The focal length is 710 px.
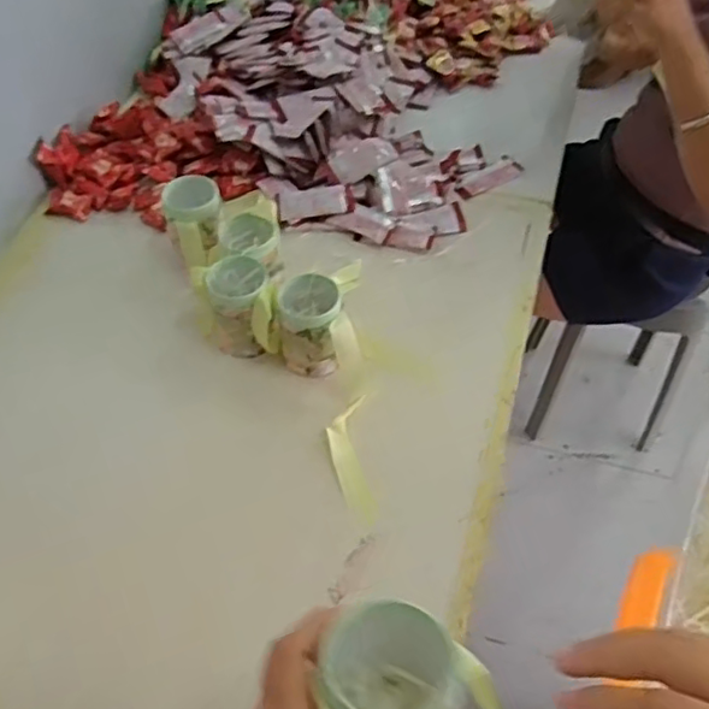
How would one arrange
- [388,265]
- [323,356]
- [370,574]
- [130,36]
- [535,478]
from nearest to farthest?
[370,574] → [323,356] → [388,265] → [130,36] → [535,478]

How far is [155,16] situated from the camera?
3.951 feet

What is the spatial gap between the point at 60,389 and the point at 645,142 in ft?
3.090

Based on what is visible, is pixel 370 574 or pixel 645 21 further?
pixel 645 21

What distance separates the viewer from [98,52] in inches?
42.82

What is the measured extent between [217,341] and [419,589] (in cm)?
35.8

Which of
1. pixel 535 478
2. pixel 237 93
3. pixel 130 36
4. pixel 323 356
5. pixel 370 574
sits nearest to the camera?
pixel 370 574

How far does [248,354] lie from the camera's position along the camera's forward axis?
805mm

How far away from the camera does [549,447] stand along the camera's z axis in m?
1.540

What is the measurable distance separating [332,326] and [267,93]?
0.480 m

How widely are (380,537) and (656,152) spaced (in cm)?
80.3

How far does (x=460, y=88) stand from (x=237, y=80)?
352mm

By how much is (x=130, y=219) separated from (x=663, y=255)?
31.24 inches

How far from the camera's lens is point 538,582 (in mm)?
1360

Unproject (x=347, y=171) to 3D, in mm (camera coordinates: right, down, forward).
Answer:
(-11, -243, 964)

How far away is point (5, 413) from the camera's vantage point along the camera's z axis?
79.4 centimetres

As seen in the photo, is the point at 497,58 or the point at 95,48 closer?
the point at 95,48

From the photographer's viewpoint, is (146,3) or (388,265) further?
(146,3)

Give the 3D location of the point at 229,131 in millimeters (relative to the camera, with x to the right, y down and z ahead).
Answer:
(-168, -296, 959)

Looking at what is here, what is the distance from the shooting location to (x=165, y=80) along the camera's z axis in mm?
1159

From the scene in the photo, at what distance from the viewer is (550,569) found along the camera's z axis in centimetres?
138.6

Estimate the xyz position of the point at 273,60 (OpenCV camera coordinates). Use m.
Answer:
(-0.122, -0.437, 1.084)

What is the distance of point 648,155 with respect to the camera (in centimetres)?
115.1
